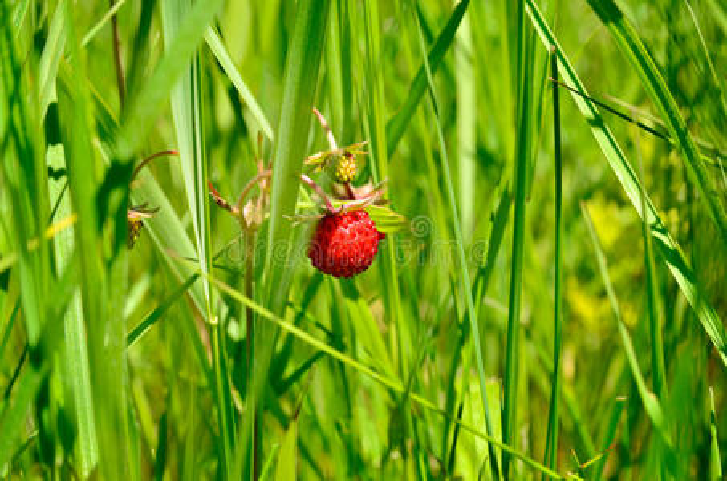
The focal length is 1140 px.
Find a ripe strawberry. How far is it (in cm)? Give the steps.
Position in the image: (344, 244)
Edges: (313, 265), (373, 223)
Apparent size = sqrt((373 - 313)**2 + (265 - 223)**2) = 73 px
Physical size ~ 1.4 cm
Depth = focal length * physical size / apparent size = 1140 * 1.4 / 73 = 21.9 cm
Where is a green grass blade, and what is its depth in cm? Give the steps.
Position in the image: (559, 276)
Edges: (552, 52), (556, 465)
Apparent size = sqrt((556 - 552)**2 + (465 - 52)**2) = 413 px
Physical size ~ 7.2 cm
Depth = focal length * physical size / apparent size = 1140 * 7.2 / 413 = 19.9 cm
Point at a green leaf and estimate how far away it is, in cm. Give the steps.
Position in the image: (238, 82)
Edges: (207, 31), (273, 140)
Apparent size = sqrt((273 - 207)**2 + (140 - 31)**2) = 127 px
Physical size ~ 2.2 cm
Depth = focal length * physical size / apparent size = 1140 * 2.2 / 127 = 19.7 cm
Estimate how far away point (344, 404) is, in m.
0.256
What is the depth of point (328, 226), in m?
0.221
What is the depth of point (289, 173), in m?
0.172
